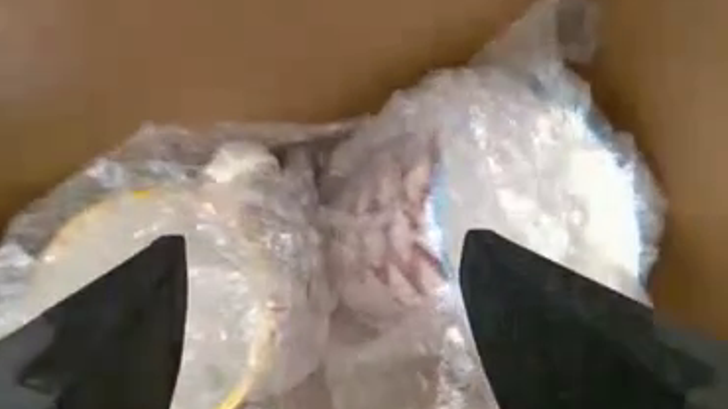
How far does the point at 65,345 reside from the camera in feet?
0.207

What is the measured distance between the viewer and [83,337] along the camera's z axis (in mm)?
65

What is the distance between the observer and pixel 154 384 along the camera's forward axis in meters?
0.082

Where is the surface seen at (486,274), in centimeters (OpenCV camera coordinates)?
(1.8, 1.0, 10.1)

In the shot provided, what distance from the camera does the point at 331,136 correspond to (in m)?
0.239

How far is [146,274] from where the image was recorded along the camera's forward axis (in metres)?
0.083

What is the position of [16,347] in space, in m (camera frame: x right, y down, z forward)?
(-0.035, 0.015, 0.062)

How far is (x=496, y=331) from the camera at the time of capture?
98 millimetres

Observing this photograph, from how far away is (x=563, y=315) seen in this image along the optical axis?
82mm

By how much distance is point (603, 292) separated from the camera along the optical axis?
8.9 cm

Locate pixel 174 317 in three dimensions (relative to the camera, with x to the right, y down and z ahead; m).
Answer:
(-0.028, 0.016, 0.091)

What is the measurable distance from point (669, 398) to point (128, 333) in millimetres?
55

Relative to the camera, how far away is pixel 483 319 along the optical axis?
102mm
